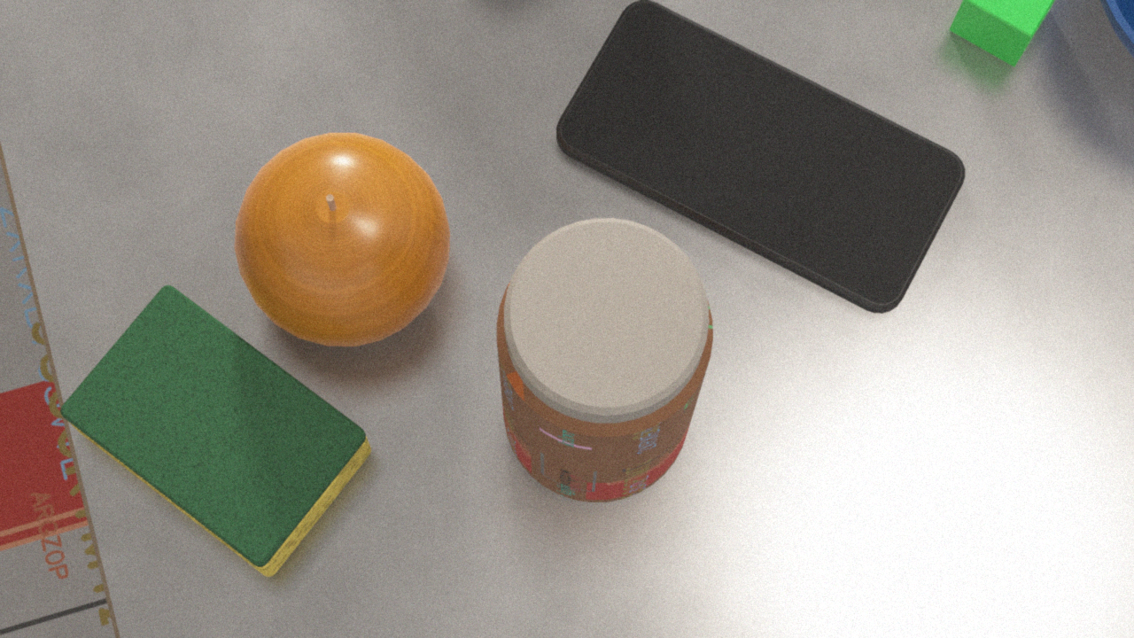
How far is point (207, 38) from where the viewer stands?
788mm

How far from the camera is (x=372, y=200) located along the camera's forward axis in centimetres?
69.6

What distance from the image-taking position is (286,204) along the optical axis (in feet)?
2.28

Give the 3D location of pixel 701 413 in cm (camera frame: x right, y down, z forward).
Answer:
(5.0, 3.5, 74.8)

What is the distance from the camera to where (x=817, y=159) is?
2.519 feet

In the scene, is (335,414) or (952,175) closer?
(335,414)

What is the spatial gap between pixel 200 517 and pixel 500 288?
0.14 metres

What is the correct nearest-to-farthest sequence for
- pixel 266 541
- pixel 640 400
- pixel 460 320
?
pixel 640 400, pixel 266 541, pixel 460 320

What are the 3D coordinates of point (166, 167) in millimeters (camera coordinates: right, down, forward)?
(-155, -59, 773)

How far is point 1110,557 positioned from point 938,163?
162 millimetres

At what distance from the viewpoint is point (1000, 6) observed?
0.76 meters

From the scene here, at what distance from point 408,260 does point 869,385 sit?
183mm

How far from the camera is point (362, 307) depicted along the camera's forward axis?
700 mm

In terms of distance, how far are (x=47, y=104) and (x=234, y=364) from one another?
14.2 centimetres

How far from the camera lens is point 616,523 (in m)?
0.74

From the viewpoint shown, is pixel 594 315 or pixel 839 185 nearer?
pixel 594 315

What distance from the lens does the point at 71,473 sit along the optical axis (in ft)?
4.76
